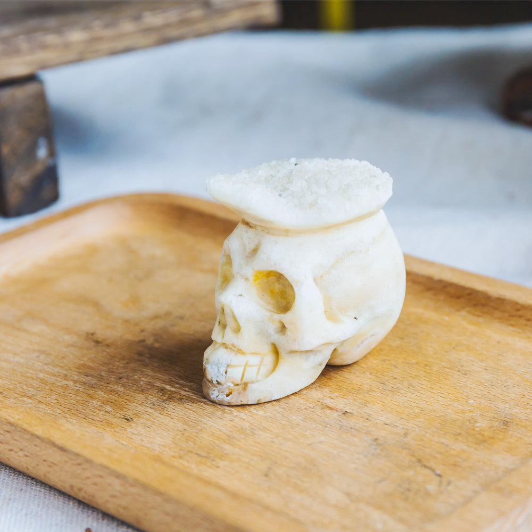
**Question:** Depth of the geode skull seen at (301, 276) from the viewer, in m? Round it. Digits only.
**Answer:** 0.30

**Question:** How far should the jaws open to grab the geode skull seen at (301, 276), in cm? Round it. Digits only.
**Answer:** 5

